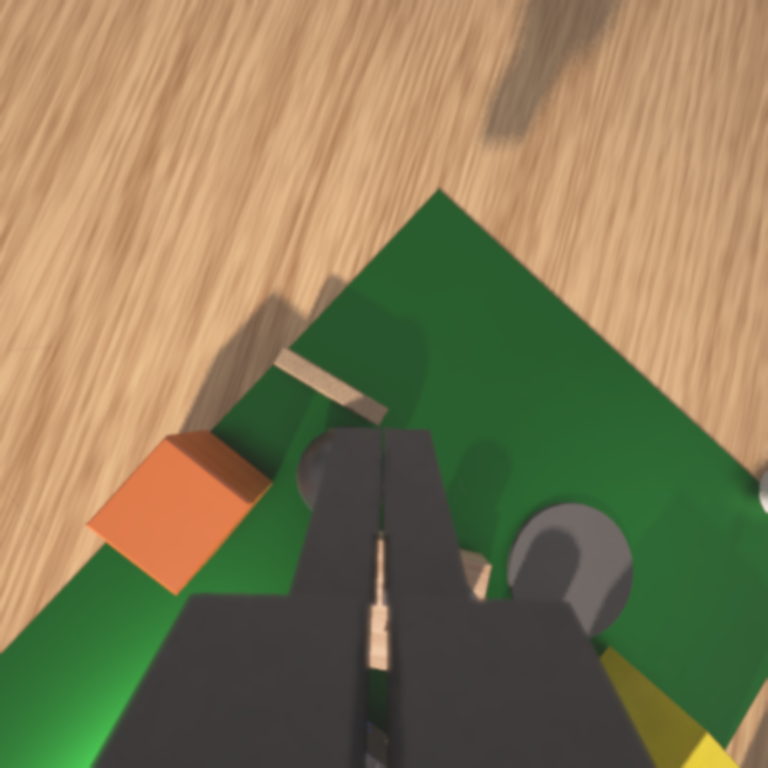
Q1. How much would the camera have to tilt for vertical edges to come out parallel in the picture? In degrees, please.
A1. Around 82°.

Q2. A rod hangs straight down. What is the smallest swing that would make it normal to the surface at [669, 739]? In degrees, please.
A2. Around 90°.

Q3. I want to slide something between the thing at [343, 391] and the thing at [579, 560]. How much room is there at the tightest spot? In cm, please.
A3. Around 11.9 cm.

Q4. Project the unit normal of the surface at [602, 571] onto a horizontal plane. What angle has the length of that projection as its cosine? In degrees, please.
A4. Around 90°.

